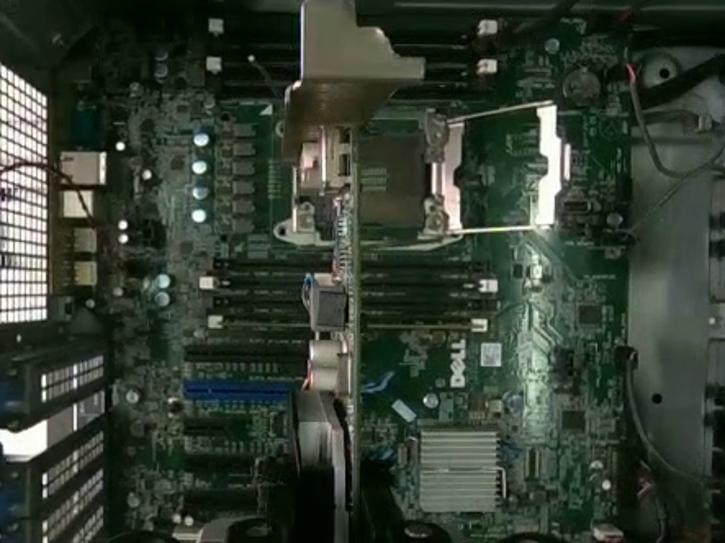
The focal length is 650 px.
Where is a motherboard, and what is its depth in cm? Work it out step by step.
Pixel: (470, 218)
Endpoints: (97, 284), (625, 284)
Size in pixels = 625 − 97 = 528 px
Actual size ≈ 29.0 cm
Distance = focal length × actual size ÷ size in pixels = 650 × 29.0 ÷ 528 = 35.7 cm
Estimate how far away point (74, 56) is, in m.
0.33
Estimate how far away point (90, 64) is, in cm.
33.8
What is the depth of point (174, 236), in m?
0.36
